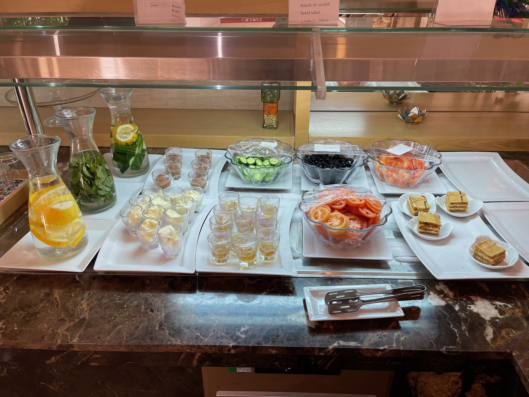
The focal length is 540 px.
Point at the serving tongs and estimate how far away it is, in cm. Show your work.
Position in the image: (359, 300)
Opposite edges: (326, 303), (425, 290)
Span in pixels = sqrt((425 - 326)^2 + (303 - 290)^2) = 100 px
Actual span ≈ 21.5 cm
Distance = focal length * actual span / span in pixels = 540 * 21.5 / 100 = 116.1 cm
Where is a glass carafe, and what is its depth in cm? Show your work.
Position in the image: (50, 199)
Opposite edges: (32, 135), (66, 258)
Span in pixels = sqrt((66 - 32)^2 + (258 - 135)^2) = 128 px
Actual span ≈ 28.7 cm
Distance = focal length * actual span / span in pixels = 540 * 28.7 / 128 = 121.1 cm
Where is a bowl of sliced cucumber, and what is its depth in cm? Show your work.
Position in the image: (260, 160)
Opposite edges: (226, 157), (292, 160)
Span in pixels = sqrt((292 - 226)^2 + (160 - 157)^2) = 66 px
Actual span ≈ 19.1 cm
Distance = focal length * actual span / span in pixels = 540 * 19.1 / 66 = 156.3 cm
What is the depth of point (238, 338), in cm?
111.0
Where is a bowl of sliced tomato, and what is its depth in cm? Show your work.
Position in the image: (343, 214)
Opposite edges: (300, 209), (389, 215)
Span in pixels = sqrt((389 - 300)^2 + (215 - 209)^2) = 89 px
Actual span ≈ 21.6 cm
Distance = focal length * actual span / span in pixels = 540 * 21.6 / 89 = 131.1 cm
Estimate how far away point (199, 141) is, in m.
1.77
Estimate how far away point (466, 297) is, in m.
1.19
